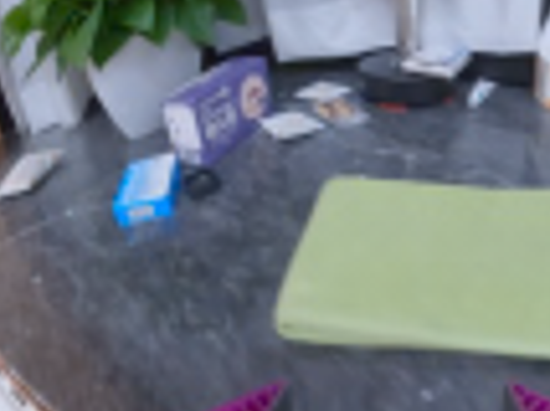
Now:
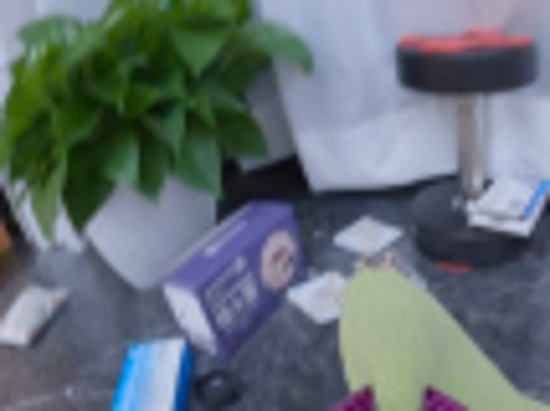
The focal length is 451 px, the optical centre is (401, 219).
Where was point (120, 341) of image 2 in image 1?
[116, 170]
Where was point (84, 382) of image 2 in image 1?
[84, 202]
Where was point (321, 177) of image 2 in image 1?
[286, 48]
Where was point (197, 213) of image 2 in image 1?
[186, 66]
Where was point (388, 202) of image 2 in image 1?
[339, 70]
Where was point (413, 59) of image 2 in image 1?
out of view
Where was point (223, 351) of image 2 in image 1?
[207, 160]
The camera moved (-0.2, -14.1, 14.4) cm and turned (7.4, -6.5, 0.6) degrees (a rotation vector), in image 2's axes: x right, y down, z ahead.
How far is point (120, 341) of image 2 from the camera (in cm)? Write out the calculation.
Match in image 1: (116, 170)
Lens distortion: too large to triangulate
Estimated depth ≈ 46.5 cm
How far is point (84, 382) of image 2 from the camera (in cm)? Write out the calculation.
Match in image 1: (84, 202)
Lens distortion: too large to triangulate
Estimated depth ≈ 39.9 cm
